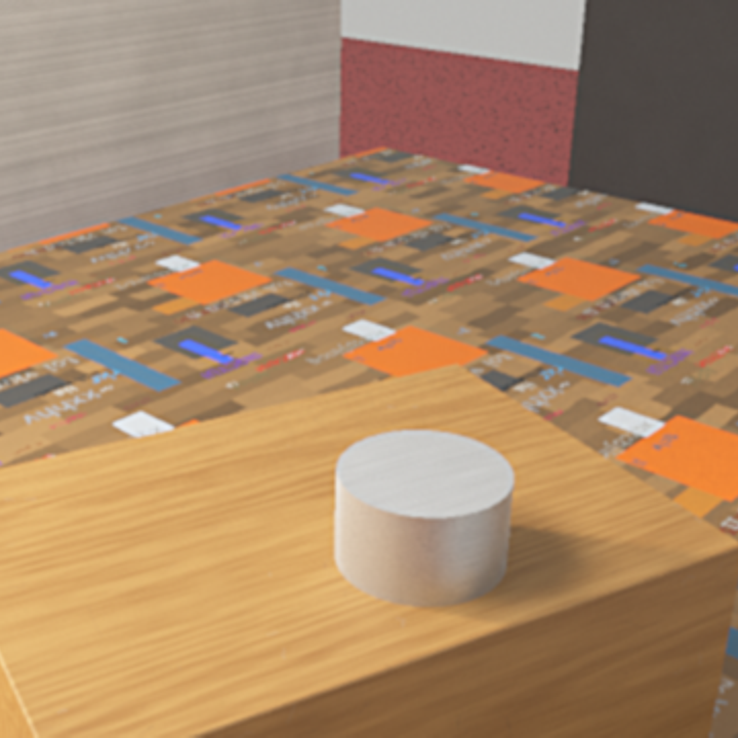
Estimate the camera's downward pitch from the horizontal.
24°.

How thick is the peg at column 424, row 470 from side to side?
0.04 meters.

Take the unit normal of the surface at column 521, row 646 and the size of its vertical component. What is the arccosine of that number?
90°.

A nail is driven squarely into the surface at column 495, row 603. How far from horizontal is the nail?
89°.

